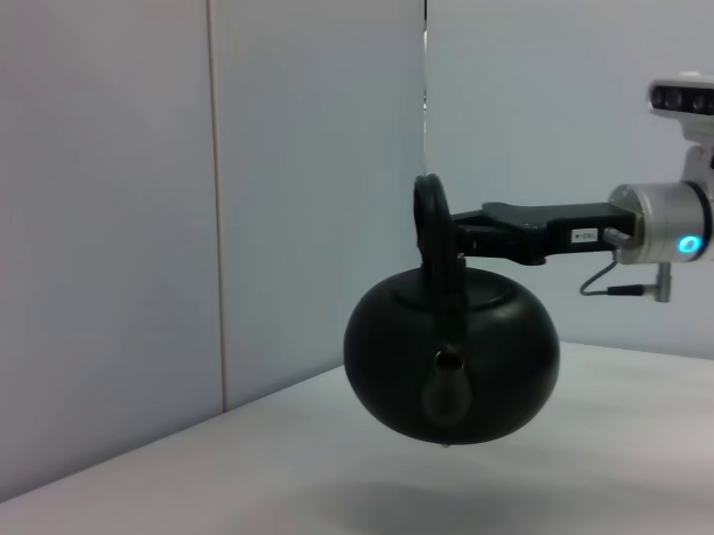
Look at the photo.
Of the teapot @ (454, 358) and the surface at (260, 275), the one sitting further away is the surface at (260, 275).
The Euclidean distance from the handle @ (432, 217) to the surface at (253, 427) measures 32cm.
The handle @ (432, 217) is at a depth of 39cm.
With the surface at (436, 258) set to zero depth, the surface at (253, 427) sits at 23cm.
